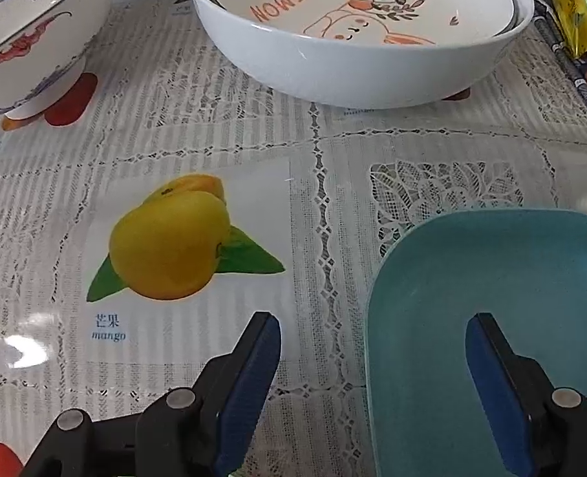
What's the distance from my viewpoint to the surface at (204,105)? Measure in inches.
8.4 in
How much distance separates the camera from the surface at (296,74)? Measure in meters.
0.164 m
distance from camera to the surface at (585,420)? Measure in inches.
2.2 in
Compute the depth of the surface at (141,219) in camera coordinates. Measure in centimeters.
17.1 cm
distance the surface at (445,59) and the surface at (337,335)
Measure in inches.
4.8 in
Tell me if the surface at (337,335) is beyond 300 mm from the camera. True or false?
false
